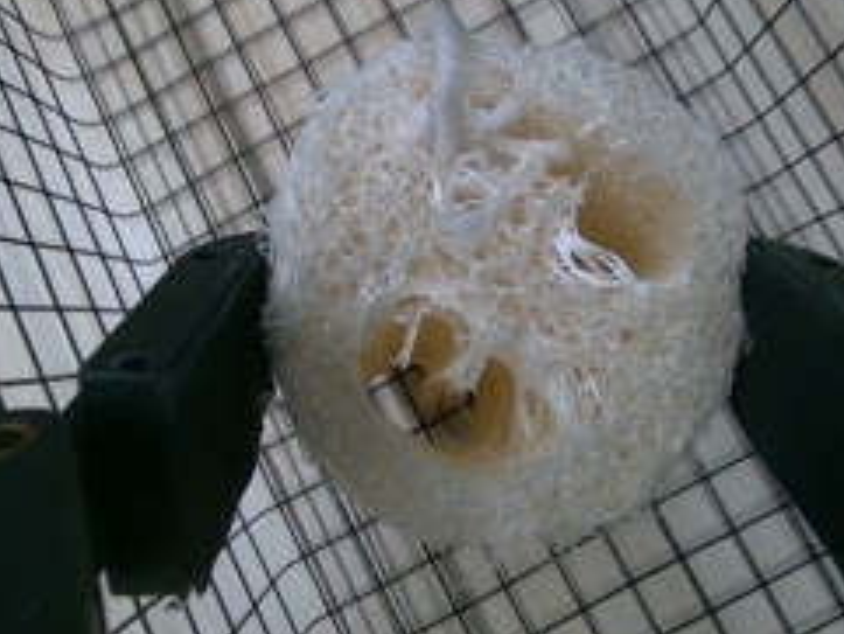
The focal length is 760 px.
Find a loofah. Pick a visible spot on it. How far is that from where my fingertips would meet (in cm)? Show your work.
Where the fingertips would meet: pixel (486, 271), depth: about 11.2 cm
Loofah: pixel (506, 225), depth: about 8.6 cm
Ahead = object depth - fingertip depth = 8.6 - 11.2 = -2.6 cm
Right of the fingertips: about 0.0 cm
Down from the fingertips: about -0.7 cm
Distance = sqrt(ahead^2 + right^2 + down^2) = sqrt((-2.6)^2 + 0.0^2 + (-0.7)^2) = 2.7 cm
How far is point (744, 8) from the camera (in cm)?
18.6
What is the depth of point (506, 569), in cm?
17.4
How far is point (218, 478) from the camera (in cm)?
7.9
